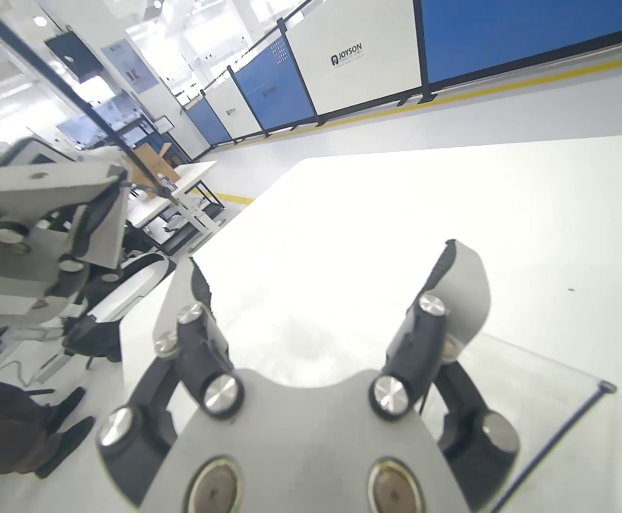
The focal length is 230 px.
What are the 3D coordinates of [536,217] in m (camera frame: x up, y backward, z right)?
(0.029, -0.224, 0.225)

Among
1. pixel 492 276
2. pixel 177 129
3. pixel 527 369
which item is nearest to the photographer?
pixel 527 369

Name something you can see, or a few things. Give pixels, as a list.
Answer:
- clear sheet (535,370)

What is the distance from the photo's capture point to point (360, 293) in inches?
10.09

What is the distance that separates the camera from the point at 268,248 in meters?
0.394

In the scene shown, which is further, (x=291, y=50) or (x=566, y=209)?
(x=291, y=50)

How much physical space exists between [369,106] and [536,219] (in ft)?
8.633

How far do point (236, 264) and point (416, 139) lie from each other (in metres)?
1.755

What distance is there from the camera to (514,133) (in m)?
1.263

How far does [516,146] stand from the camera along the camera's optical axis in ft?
0.970

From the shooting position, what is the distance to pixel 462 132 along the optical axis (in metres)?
1.471

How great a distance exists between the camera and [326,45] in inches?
84.64

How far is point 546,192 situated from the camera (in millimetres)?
236

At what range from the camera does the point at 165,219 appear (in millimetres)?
2591

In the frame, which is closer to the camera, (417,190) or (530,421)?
(530,421)

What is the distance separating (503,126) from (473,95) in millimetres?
579

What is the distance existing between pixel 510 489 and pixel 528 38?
7.945 ft

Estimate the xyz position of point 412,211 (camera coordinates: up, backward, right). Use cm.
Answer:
(4.8, -30.4, 13.5)
